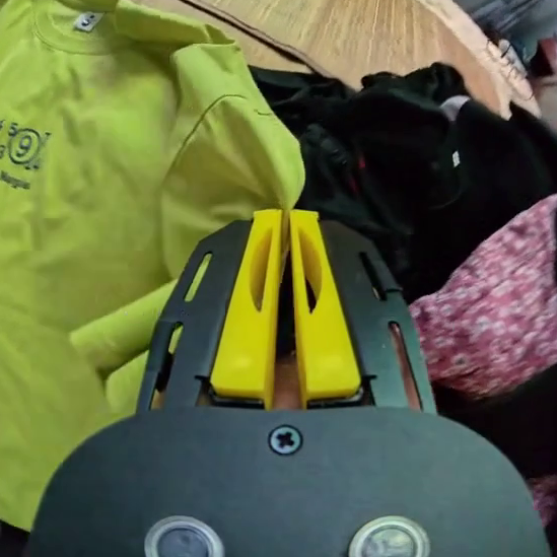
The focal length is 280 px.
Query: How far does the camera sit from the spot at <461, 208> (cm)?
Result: 35.7cm
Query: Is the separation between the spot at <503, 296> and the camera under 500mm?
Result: yep
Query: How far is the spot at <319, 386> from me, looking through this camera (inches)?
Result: 2.6in
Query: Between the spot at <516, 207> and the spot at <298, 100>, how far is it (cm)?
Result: 34.8cm
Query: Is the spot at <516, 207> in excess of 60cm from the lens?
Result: nope
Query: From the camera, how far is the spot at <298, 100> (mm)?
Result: 343mm
